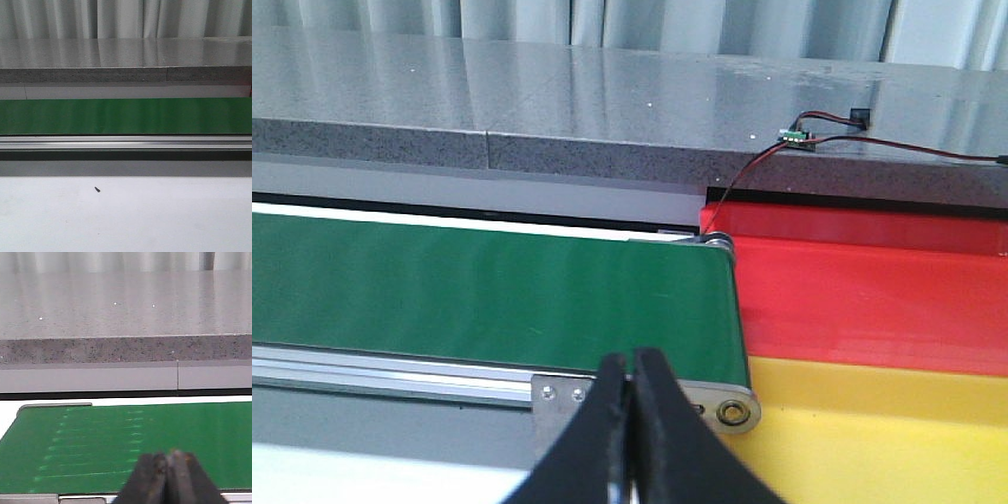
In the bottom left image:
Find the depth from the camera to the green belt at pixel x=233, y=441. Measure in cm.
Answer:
36.5 cm.
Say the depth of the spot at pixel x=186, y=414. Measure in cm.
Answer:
Estimated at 42.1 cm.
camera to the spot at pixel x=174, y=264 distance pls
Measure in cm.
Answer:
I'd estimate 106.2 cm.
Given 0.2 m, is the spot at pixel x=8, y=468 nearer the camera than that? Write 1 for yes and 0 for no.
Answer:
0
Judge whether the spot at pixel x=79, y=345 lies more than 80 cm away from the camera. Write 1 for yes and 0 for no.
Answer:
0
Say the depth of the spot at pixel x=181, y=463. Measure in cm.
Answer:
It's about 10.7 cm away.
